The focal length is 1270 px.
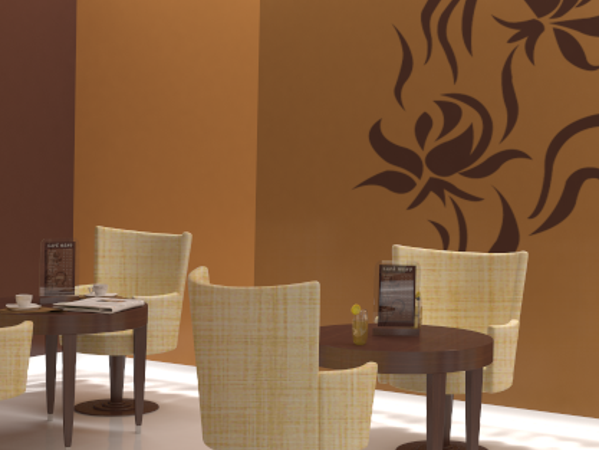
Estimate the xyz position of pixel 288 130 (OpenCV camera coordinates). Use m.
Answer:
(-0.07, -0.58, 7.80)

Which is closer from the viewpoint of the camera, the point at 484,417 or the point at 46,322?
the point at 46,322

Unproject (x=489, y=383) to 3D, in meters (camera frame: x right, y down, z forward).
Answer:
(0.91, 0.76, 6.10)

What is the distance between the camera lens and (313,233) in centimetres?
772

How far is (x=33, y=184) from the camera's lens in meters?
8.50

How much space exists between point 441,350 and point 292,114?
285 centimetres

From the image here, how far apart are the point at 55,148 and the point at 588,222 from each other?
3732 millimetres

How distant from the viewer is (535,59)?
6.87 metres

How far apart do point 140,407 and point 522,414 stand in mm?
2107

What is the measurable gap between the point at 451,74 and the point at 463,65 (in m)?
0.09

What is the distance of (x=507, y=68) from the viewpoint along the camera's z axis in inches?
274

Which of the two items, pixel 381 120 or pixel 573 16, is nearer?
pixel 573 16

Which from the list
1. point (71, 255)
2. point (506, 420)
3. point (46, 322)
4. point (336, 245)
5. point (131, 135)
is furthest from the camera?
point (131, 135)

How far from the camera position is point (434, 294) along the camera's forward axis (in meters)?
6.66

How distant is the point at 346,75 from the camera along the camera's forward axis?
755 centimetres

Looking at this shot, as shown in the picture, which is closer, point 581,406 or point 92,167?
point 581,406

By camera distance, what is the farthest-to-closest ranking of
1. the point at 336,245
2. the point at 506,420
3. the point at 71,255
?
the point at 336,245 > the point at 506,420 > the point at 71,255

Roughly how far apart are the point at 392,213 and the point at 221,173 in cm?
127

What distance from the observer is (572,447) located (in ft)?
21.3

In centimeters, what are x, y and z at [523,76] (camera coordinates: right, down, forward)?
(123, -81, 691)

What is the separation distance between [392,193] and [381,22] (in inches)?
39.4

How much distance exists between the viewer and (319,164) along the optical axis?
7681 millimetres

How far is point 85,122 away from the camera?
8.73 metres
